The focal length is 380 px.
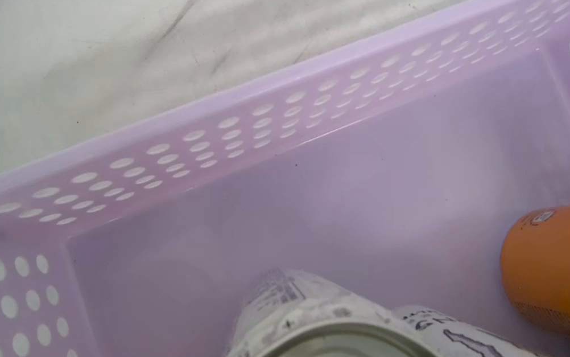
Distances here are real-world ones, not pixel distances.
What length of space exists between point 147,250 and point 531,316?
205 mm

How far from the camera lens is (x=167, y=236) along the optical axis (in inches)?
7.90

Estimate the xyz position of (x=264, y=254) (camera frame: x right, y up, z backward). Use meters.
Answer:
(-0.011, -0.038, -0.205)

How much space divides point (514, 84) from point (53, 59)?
10.53 inches

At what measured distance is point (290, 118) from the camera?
0.177 meters

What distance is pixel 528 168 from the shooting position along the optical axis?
22.9 cm

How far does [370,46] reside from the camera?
14.6cm

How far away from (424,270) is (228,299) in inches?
4.26

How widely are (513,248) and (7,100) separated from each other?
283 mm

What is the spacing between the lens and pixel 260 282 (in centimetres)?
19.8

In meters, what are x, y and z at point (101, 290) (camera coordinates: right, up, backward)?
(-0.094, -0.054, -0.194)

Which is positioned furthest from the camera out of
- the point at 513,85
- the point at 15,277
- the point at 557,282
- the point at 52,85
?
the point at 513,85

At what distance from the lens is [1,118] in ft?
0.668

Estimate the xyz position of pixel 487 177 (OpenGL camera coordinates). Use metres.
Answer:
(0.117, 0.000, -0.225)

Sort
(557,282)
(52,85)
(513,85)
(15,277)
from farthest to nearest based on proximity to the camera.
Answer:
(513,85) → (52,85) → (557,282) → (15,277)

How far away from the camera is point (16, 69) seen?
208mm

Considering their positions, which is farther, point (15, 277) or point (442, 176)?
point (442, 176)

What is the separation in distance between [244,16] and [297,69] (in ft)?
0.327

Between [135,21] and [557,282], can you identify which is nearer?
[557,282]

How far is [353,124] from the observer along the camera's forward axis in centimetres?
22.0

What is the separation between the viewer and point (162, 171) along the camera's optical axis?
17.2cm

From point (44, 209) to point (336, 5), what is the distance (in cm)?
18.4

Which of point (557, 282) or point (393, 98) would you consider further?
point (393, 98)
